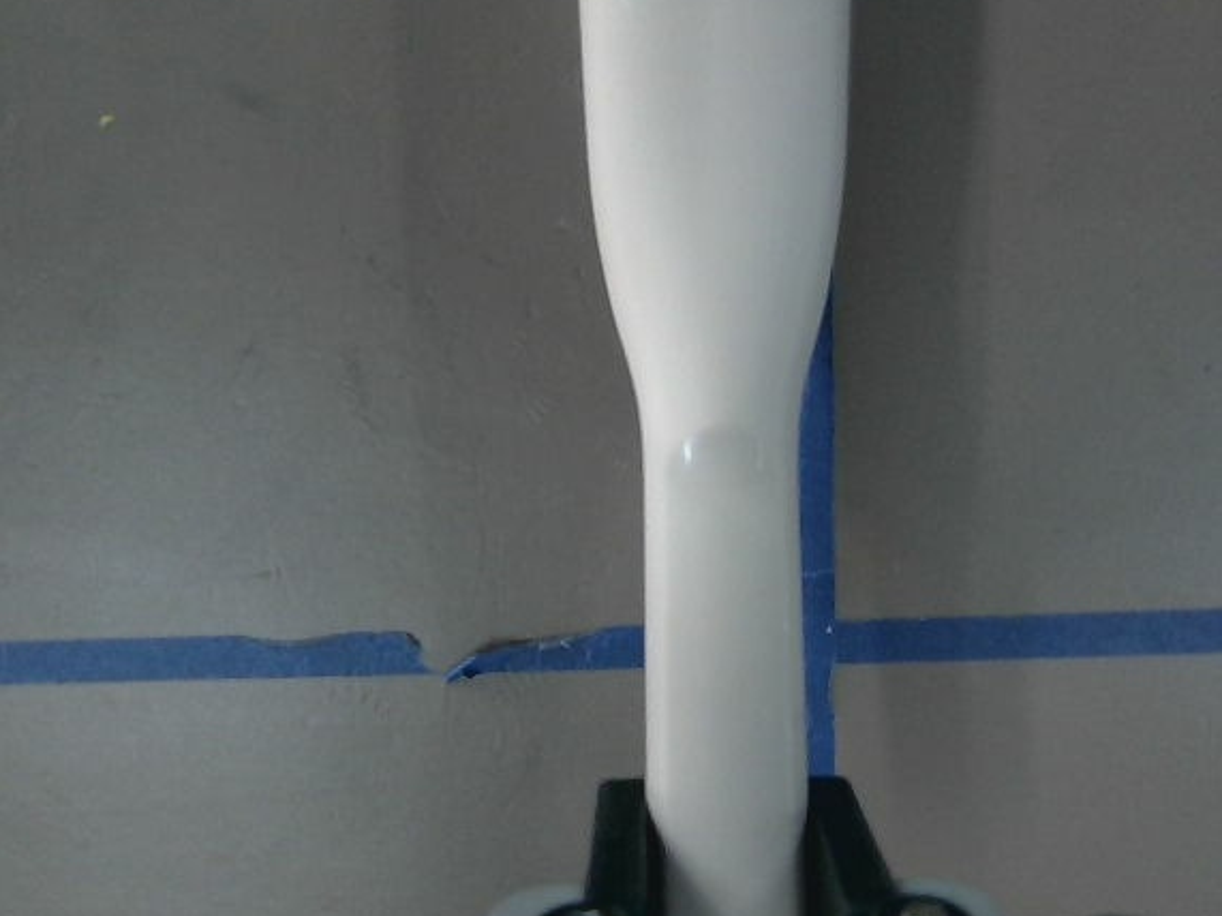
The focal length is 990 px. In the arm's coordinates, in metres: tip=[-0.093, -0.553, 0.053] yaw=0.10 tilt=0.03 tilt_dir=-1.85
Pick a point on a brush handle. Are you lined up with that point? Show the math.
Brush handle: at (715, 65)
Where the gripper would land: (724, 842)
Gap right in the picture ~ 0.000 m
Gap up in the picture ~ 0.119 m
Picture right, in the arm's axes = (cos(yaw), sin(yaw)) = (cos(0.10), sin(0.10)) = (0.995, 0.100)
Picture up, in the arm's axes = (-sin(yaw), cos(yaw)) = (-0.100, 0.995)
Move = gap right * picture right + gap up * picture up = 0.000 * (0.995, 0.100) + 0.119 * (-0.100, 0.995) = (-0.012, 0.118) m
Goal = tip + move = (-0.093, -0.553) + (-0.012, 0.118) = (-0.105, -0.435) m
Length of the move = sqrt((-0.012)**2 + 0.118**2) = 0.119 m
Lined up (within 0.02 m)? 0.119 >= 0.02, so no
